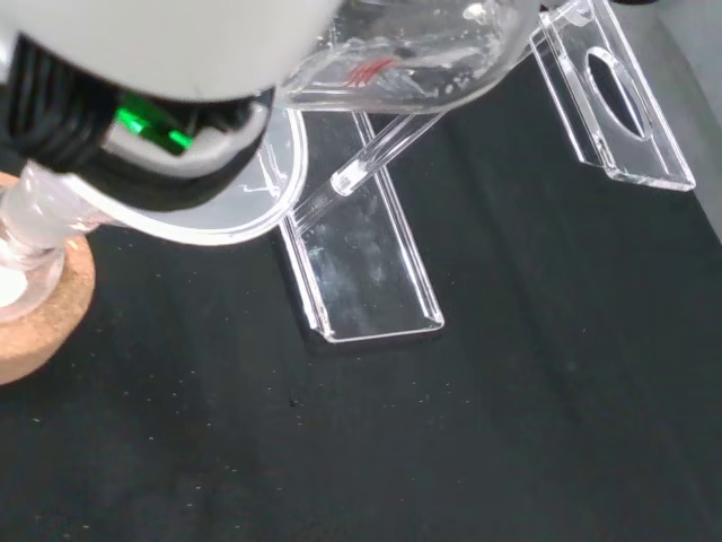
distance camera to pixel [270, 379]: 33.2 centimeters
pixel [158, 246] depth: 32.6 centimeters
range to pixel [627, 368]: 53.6 centimeters
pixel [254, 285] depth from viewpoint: 35.1 centimeters
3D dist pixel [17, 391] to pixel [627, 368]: 43.3 centimeters
